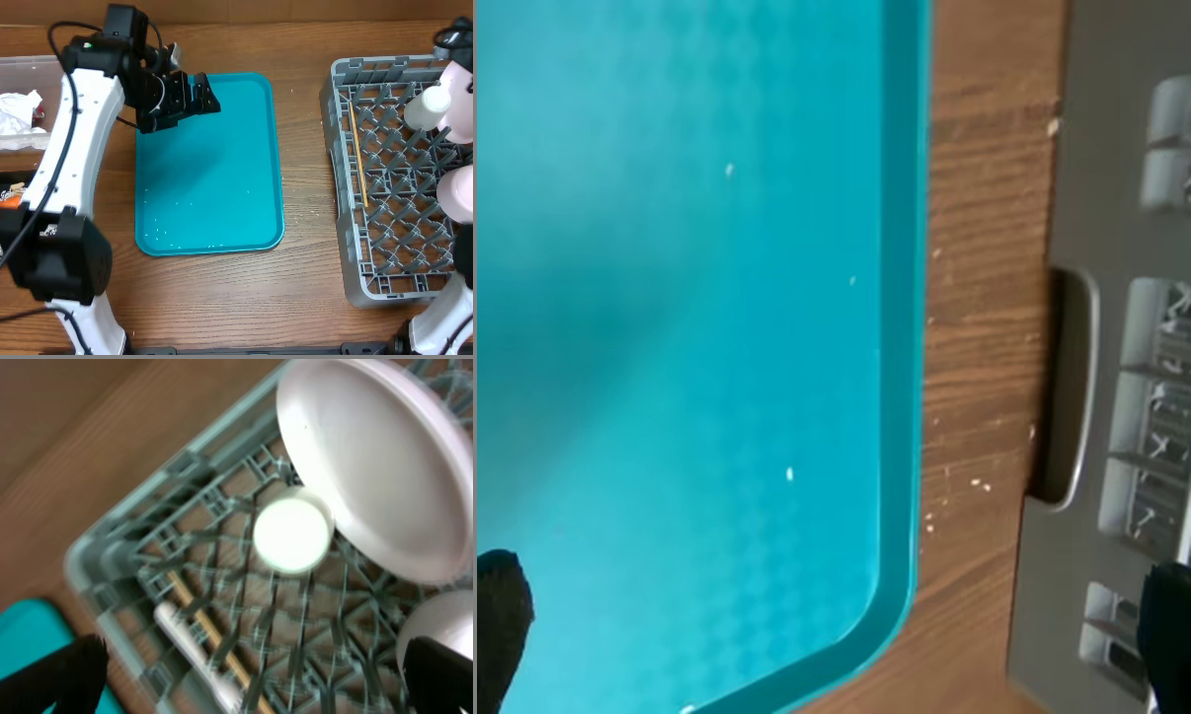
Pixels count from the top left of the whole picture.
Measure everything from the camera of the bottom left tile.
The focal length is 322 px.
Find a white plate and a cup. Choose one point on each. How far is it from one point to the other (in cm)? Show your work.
White plate: at (377, 469), depth ≈ 23.8 cm
Cup: at (289, 536), depth ≈ 24.2 cm
Gap across the image ≈ 8.3 cm
Depth gap = 24.2 - 23.8 = 0.4 cm
Distance = sqrt(gap across the image^2 + depth gap^2) = sqrt(8.3^2 + 0.4^2) = 8.3 cm
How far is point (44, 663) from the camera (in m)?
0.072
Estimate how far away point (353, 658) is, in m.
0.337
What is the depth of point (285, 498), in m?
0.240
